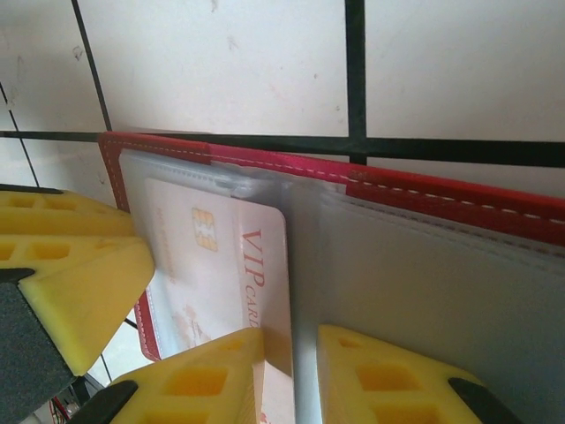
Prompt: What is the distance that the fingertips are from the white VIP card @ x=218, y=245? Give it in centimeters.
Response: Roughly 3.3 centimeters.

